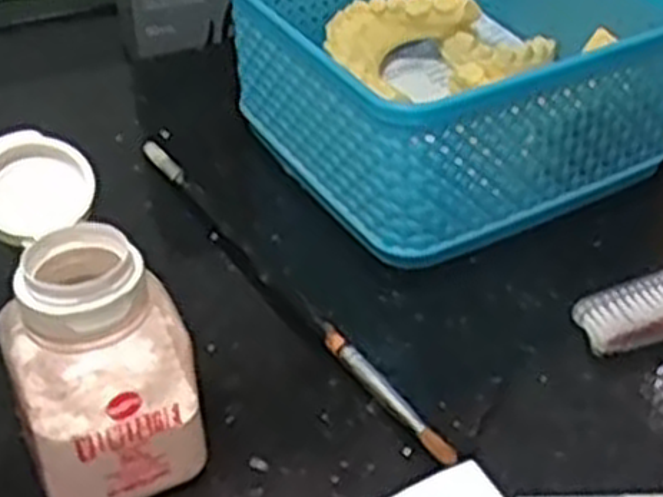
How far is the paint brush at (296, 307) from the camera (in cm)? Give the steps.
Edges: (143, 147), (450, 464)
True span across the line of sight ≈ 14.2 cm
Apparent span = √((450 − 143)² + (464 − 147)²) = 441 px
Focal length ≈ 1060 px
Distance = focal length × true span / apparent span = 1060 × 14.2 / 441 = 34.1 cm
